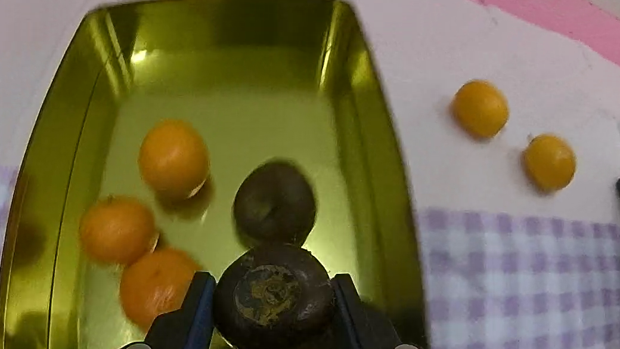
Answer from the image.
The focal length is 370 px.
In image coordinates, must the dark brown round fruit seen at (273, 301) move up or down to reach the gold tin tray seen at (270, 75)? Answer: Up
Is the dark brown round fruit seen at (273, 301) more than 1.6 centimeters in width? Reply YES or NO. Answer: YES
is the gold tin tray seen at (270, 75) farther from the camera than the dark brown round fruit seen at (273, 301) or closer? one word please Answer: Farther
